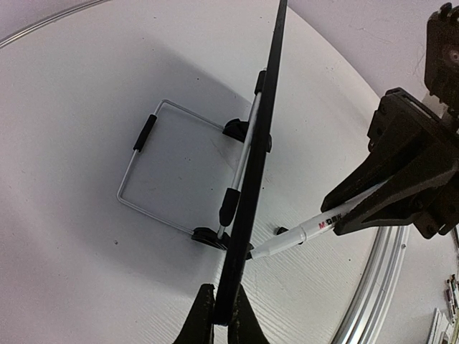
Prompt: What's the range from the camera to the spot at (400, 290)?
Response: It's roughly 37.6 centimeters from the lens.

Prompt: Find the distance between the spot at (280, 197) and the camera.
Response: 34.7 centimeters.

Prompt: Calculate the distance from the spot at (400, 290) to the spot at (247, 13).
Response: They're about 73.3 centimeters apart.

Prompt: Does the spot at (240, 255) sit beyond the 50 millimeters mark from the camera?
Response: Yep.

